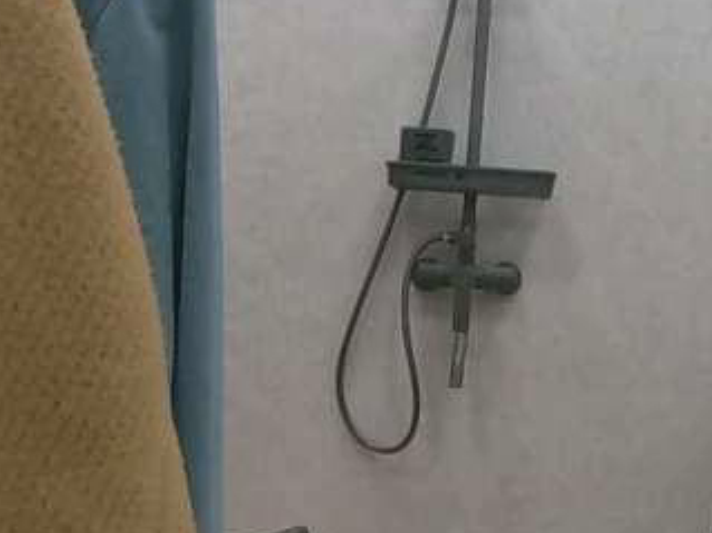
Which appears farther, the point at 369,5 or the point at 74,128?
the point at 369,5

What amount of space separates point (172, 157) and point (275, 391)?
99.4cm

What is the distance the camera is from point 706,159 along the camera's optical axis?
133.1 cm

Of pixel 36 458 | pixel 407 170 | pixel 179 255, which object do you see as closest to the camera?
pixel 36 458

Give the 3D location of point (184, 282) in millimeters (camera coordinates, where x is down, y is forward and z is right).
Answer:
(10, 511, -103)

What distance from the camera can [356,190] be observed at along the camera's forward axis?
4.679ft

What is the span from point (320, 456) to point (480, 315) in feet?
1.270

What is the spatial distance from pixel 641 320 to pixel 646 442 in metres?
0.218

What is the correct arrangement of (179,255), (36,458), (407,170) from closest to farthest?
(36,458)
(179,255)
(407,170)

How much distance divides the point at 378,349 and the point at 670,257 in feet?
1.749

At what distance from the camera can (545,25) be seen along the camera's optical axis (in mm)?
1367

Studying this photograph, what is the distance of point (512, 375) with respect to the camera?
139.6cm

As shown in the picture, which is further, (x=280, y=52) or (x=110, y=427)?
(x=280, y=52)

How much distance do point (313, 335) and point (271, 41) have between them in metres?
0.513

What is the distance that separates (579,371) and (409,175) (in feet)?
1.485

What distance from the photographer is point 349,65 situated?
141.9 cm

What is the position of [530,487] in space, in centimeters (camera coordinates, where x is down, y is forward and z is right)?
(39.5, 139.8, 31.3)

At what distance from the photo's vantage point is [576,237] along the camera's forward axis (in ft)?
4.494

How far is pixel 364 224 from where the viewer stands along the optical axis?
4.680 feet

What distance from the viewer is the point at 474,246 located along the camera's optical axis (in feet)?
4.432

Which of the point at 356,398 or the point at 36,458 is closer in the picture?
the point at 36,458

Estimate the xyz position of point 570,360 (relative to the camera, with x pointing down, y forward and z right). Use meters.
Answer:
(0.164, 1.379, 0.377)

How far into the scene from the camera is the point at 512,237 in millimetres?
1388
